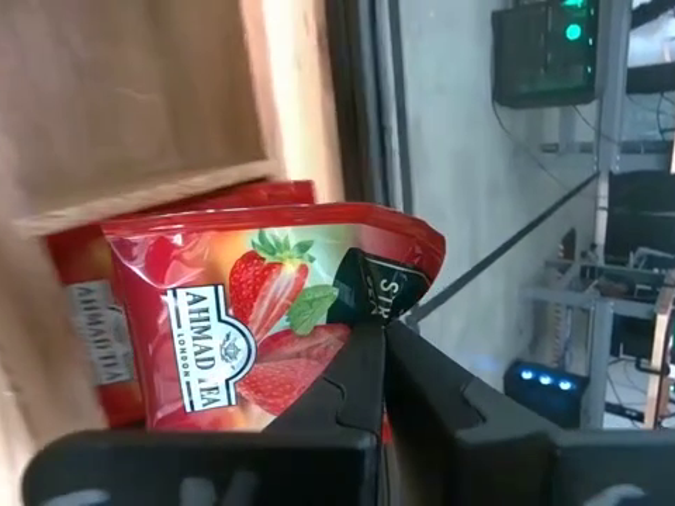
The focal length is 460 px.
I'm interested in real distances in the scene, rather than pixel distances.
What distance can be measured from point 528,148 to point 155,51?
9.801ft

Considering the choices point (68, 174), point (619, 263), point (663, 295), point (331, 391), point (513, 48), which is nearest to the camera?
point (331, 391)

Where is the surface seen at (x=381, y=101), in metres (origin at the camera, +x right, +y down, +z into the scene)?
(0.022, -0.076, 0.230)

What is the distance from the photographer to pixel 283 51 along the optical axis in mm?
196

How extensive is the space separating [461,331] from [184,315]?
2451 mm

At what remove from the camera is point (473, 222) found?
235.4 centimetres

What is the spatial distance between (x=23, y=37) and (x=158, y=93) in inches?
1.45

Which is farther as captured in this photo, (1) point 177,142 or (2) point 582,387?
(2) point 582,387

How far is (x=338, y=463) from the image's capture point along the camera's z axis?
3.6 centimetres

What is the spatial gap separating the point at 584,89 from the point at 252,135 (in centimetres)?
239.2

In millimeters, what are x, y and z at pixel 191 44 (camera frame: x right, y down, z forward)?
(-42, -61, 133)

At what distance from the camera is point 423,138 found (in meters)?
1.889

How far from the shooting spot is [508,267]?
2.839 m

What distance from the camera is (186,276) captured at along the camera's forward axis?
0.327ft

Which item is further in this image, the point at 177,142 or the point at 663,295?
the point at 663,295

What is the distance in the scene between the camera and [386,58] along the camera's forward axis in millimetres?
229

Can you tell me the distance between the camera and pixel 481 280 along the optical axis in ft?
8.356

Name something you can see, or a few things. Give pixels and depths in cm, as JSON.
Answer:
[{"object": "red strawberry sachet", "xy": [238, 323], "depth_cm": 10.5}]
